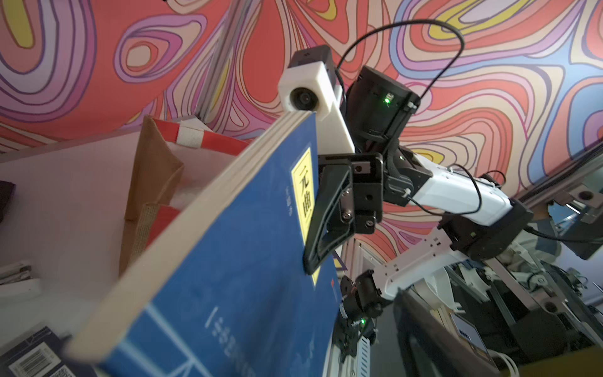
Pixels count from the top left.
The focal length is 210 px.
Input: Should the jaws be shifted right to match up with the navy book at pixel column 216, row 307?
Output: No.
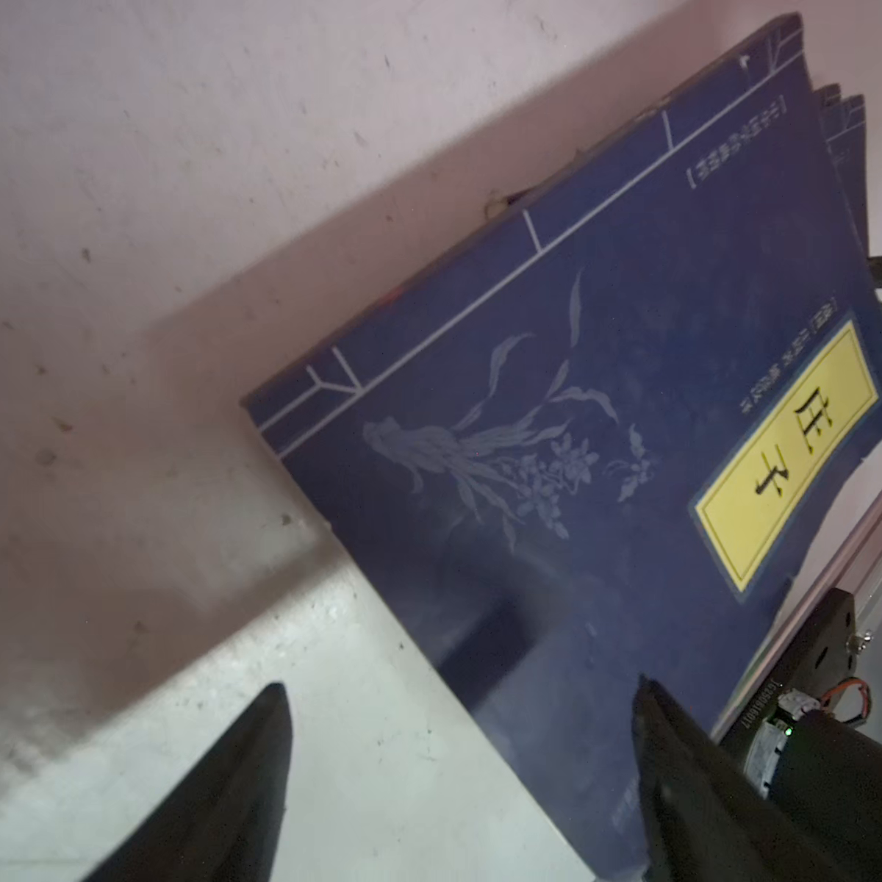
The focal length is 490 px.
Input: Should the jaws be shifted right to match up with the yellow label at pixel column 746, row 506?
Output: Yes.
